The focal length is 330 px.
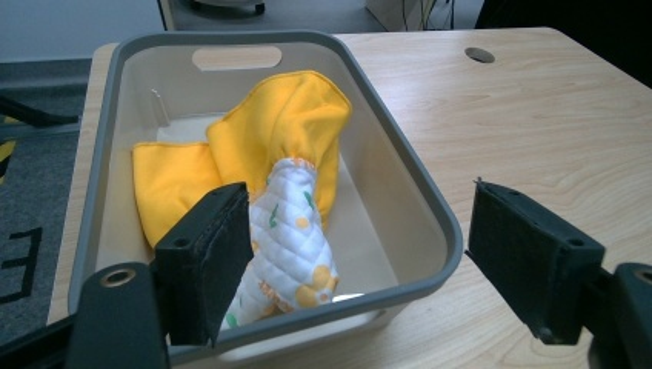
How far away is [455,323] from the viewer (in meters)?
0.25

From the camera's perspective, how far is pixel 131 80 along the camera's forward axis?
274 millimetres

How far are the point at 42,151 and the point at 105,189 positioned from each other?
3.878 ft

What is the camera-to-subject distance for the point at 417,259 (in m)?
0.23

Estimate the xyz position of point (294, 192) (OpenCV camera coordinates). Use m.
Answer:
(-0.018, 0.005, 0.193)

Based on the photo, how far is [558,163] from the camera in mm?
382

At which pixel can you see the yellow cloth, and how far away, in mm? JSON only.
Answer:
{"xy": [285, 122], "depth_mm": 212}

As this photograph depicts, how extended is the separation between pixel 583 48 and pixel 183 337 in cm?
78.4

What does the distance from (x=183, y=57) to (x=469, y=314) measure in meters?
0.32

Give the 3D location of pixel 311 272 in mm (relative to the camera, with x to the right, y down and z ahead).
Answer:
(-8, 46, 175)

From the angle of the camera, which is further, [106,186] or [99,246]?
[106,186]

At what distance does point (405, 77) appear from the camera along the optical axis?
460 millimetres

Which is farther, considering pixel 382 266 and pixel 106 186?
pixel 382 266

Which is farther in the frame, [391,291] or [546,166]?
[546,166]

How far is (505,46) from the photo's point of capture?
56.6 cm

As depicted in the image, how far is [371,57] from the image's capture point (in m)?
0.48

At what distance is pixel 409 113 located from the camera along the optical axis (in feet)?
1.34

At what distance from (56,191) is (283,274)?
3.662 ft
